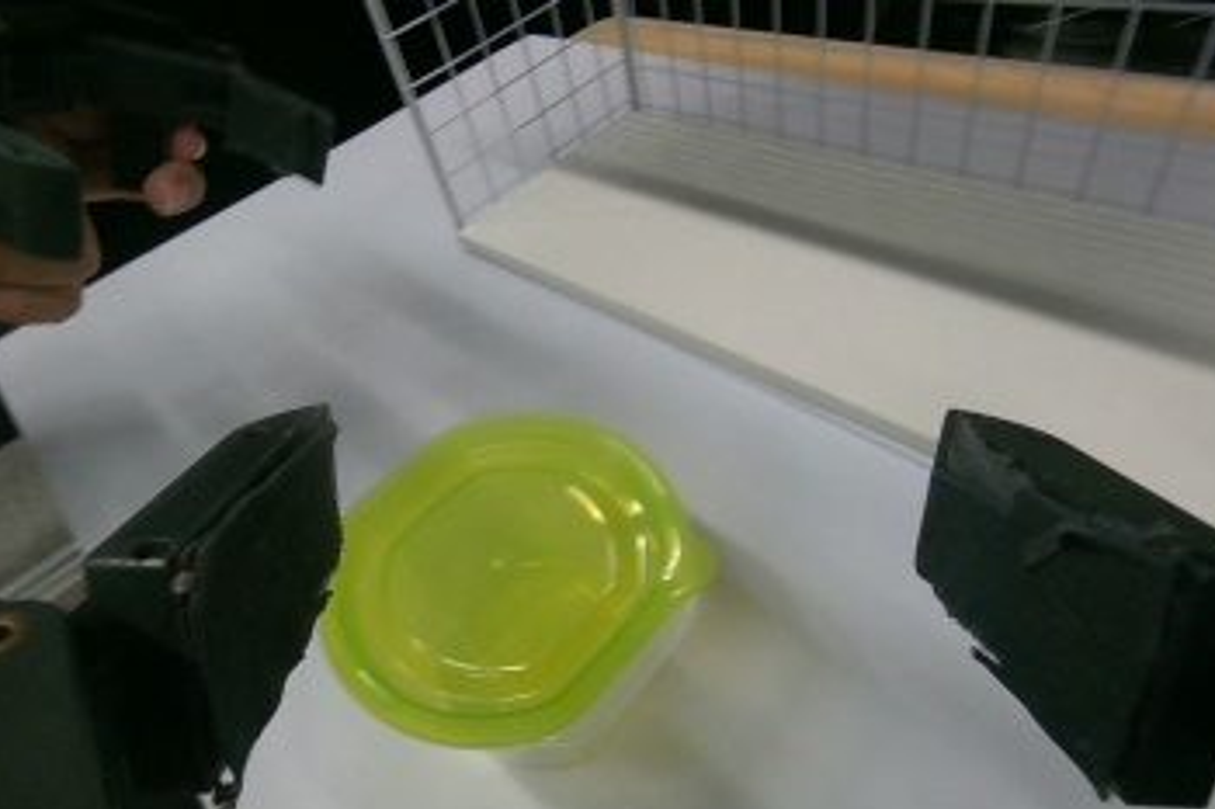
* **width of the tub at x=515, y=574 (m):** 0.100
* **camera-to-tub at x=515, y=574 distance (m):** 0.208
